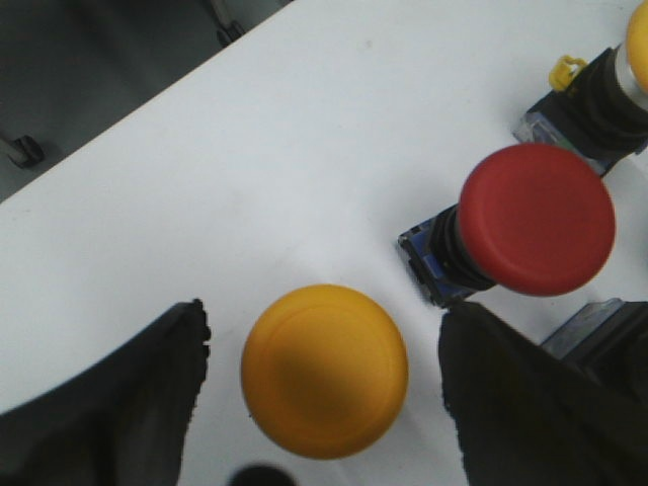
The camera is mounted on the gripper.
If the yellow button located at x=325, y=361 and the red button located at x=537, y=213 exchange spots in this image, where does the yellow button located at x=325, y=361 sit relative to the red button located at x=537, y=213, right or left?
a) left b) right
b

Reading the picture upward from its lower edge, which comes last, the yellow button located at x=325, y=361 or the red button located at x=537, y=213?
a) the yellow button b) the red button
b

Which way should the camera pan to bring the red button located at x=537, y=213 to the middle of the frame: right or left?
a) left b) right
b

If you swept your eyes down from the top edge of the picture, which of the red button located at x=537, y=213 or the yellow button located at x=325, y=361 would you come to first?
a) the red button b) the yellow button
a

